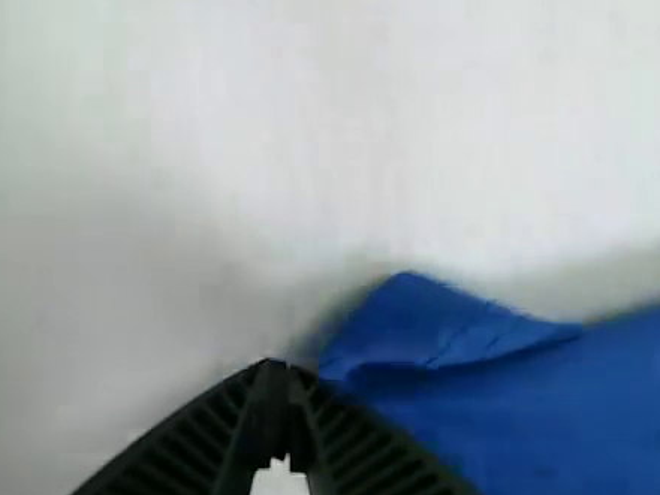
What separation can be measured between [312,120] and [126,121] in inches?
1.45

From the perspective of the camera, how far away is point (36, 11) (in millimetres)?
133

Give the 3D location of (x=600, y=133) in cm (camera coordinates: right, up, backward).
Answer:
(5.2, 2.2, -13.2)

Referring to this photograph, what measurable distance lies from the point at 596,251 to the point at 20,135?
0.117 meters

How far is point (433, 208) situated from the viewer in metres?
0.136

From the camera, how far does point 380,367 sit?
137 mm

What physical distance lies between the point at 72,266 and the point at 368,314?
0.063 metres

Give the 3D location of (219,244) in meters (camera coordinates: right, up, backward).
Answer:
(-0.023, 0.001, -0.139)

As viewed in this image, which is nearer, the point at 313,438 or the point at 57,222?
the point at 313,438

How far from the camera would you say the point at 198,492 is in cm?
9.5

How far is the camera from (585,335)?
139mm

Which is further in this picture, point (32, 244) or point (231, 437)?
point (32, 244)

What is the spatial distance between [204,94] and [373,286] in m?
0.051

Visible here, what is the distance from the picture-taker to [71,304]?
14.3cm

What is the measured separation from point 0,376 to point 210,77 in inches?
3.07

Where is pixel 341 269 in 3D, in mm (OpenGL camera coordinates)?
(2, -5, -139)

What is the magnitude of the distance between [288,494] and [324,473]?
0.178 feet

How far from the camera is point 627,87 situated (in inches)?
5.11

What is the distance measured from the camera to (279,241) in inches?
5.43

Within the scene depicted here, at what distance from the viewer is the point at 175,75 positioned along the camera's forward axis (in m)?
0.133
